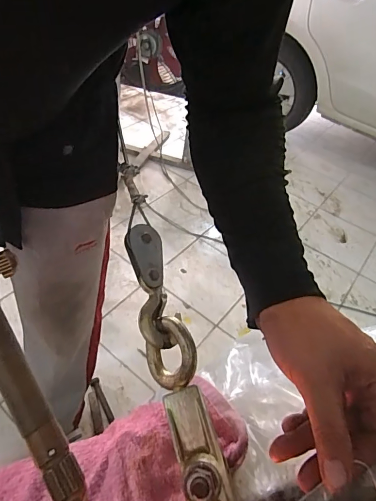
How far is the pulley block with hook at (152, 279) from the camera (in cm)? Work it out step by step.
Edges: (142, 223), (157, 347)
Physical size ≈ 13.8 cm
Apparent size = √((157 − 142)² + (347 − 223)²) = 125 px
Focal length ≈ 380 px
Distance from the camera = focal length × physical size ÷ apparent size = 380 × 13.8 ÷ 125 = 42.0 cm
